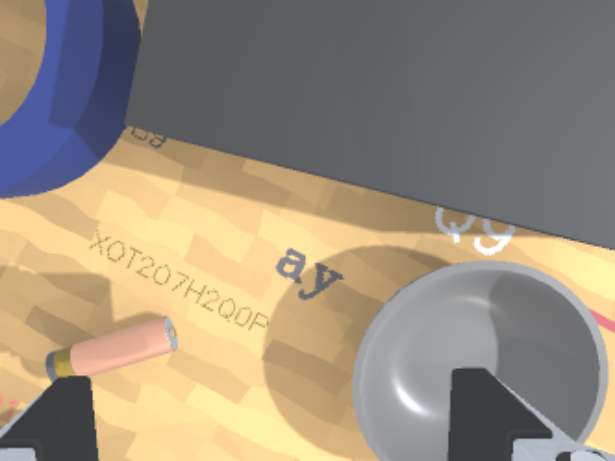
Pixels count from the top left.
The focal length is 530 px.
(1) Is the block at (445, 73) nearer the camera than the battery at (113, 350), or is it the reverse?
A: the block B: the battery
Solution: A
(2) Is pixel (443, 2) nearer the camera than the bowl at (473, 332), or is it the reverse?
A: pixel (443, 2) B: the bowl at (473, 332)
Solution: A
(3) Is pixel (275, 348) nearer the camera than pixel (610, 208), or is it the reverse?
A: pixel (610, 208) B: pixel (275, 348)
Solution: A
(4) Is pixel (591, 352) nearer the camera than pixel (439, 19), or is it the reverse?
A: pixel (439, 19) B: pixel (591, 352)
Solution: A
